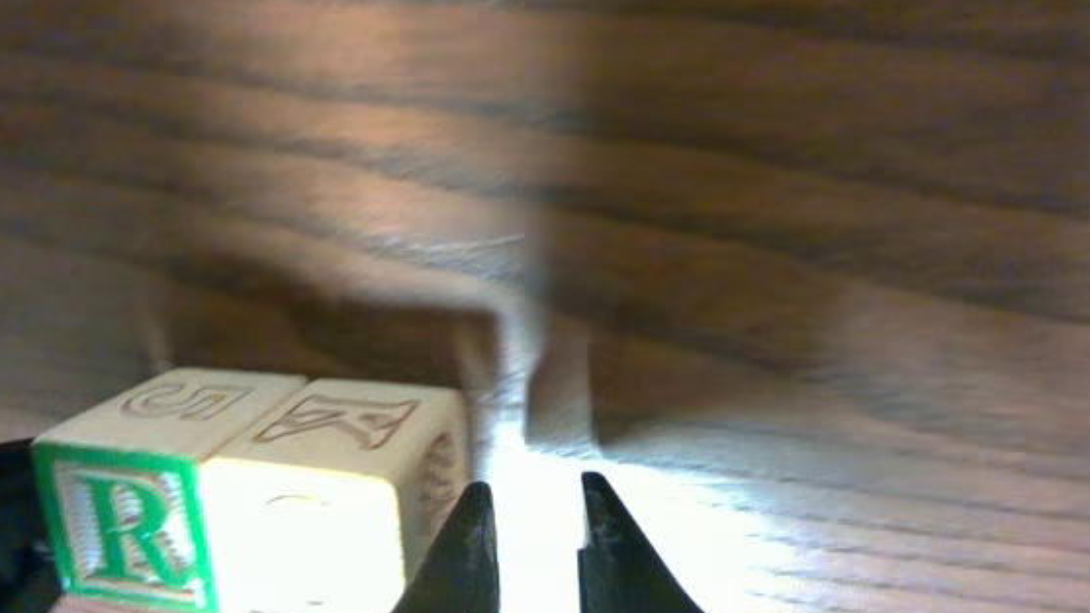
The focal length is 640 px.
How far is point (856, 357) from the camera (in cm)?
9.4
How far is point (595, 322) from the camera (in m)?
0.102
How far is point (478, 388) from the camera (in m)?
0.109
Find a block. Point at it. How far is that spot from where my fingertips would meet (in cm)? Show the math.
Where the fingertips would meet: pixel (517, 533), depth ≈ 9.5 cm
Block: pixel (118, 459), depth ≈ 9.3 cm
Ahead = object depth − fingertip depth = 9.3 − 9.5 = -0.2 cm
Right of the fingertips ≈ -5.9 cm
Down from the fingertips ≈ -1.1 cm
Total distance = √(ahead² + right² + down²) = √((-0.2)² + (-5.9)² + (-1.1)²) = 6.0 cm
